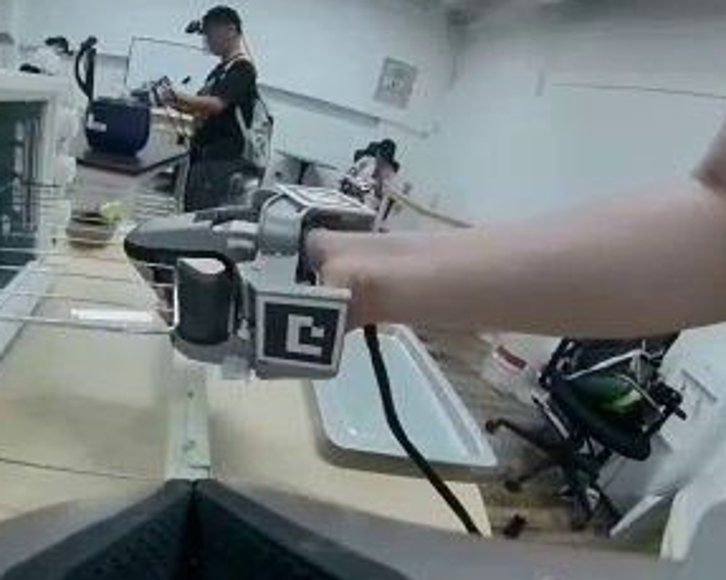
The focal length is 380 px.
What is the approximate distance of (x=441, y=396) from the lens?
536 mm

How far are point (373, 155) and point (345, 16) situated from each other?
5.895ft

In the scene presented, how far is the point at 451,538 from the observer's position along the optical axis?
0.263 ft

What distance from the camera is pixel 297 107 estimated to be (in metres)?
4.615

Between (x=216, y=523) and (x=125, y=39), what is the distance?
5415 millimetres

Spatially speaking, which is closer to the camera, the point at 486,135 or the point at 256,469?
the point at 256,469

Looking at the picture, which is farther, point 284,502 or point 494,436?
point 494,436

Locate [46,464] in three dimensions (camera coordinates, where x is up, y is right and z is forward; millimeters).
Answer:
(-131, -211, 191)

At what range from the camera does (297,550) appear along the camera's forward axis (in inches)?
2.71

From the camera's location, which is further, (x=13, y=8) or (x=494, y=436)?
(x=13, y=8)

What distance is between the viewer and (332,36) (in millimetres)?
4357

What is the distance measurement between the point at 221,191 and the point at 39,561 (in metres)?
1.820

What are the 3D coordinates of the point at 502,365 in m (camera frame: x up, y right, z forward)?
(-0.466, 0.897, 2.577)

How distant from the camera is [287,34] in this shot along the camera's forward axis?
4.187 m

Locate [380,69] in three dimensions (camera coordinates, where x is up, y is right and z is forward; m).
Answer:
(2.722, 0.383, 4.686)

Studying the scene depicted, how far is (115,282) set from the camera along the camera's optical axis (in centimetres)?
46.6

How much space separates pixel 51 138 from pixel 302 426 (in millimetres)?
444

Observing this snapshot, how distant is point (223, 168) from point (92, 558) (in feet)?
5.968

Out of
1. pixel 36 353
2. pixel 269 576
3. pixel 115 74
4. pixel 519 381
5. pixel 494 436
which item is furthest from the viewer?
pixel 115 74

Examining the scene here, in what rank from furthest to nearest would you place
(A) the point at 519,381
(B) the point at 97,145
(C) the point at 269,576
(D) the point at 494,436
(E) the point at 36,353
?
(A) the point at 519,381
(D) the point at 494,436
(B) the point at 97,145
(E) the point at 36,353
(C) the point at 269,576

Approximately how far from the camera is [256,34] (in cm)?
407.8

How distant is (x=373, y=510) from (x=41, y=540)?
12.30 inches

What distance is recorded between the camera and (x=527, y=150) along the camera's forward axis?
11.728 ft
